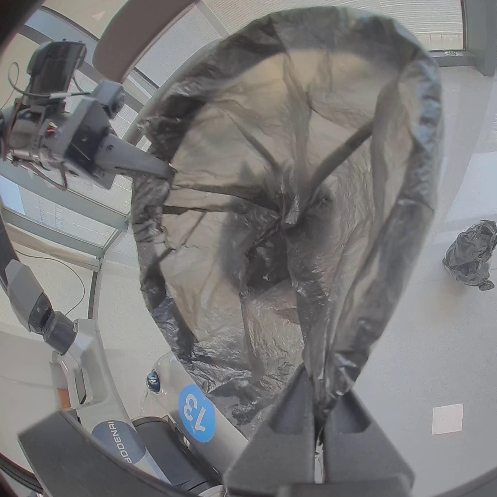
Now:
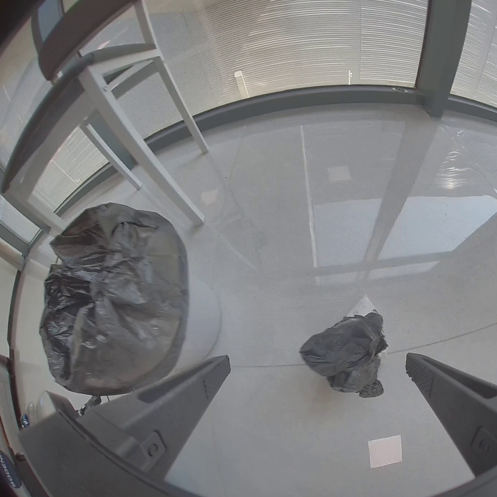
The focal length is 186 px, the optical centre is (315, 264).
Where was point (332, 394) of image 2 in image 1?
[450, 303]
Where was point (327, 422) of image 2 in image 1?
[448, 327]
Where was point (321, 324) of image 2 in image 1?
[436, 251]
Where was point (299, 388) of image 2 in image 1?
[425, 301]
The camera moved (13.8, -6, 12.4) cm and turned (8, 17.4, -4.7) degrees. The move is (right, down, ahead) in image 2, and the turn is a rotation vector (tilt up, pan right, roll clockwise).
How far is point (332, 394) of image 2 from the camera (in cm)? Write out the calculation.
Match in image 1: (450, 303)
Lens distortion: too large to triangulate
Depth by eye ≈ 26.6 cm
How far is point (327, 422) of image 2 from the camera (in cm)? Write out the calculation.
Match in image 1: (448, 327)
Lens distortion: too large to triangulate
Depth by eye ≈ 24.8 cm
